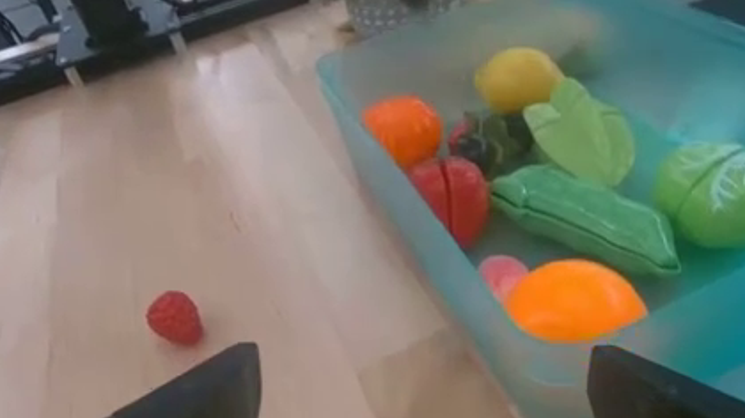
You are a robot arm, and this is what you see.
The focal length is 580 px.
the lemon at (518, 77) in-plane end effector correction	74 millimeters to the right / 49 millimeters up
the green pod at (563, 209) lateral offset from jaws	76 millimeters to the right
sideways alignment to the red berry at (172, 312)	111 millimeters to the left
